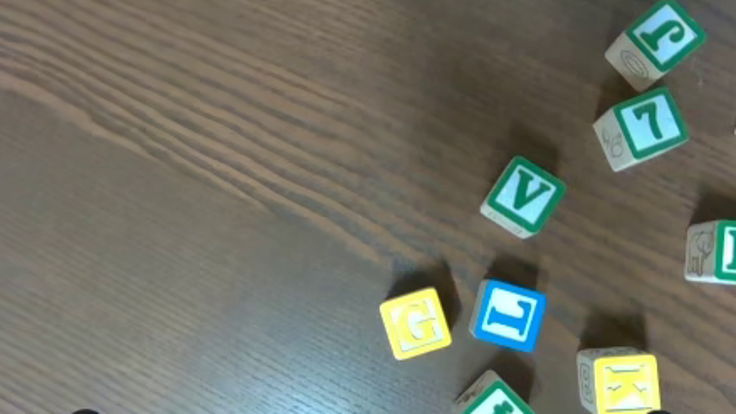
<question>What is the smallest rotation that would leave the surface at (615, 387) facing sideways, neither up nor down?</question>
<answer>89 deg.</answer>
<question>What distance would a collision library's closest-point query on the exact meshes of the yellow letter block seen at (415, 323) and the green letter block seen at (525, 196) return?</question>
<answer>1.9 in.</answer>
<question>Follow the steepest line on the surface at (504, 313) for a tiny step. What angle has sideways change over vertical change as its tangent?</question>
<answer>88 deg.</answer>
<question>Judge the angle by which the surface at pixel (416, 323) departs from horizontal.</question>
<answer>2 deg.</answer>
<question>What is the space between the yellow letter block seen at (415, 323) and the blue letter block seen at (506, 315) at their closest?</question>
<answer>0.5 in.</answer>
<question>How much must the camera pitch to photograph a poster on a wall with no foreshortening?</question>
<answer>81 deg.</answer>
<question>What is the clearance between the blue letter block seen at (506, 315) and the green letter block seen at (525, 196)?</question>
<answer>1.0 in.</answer>
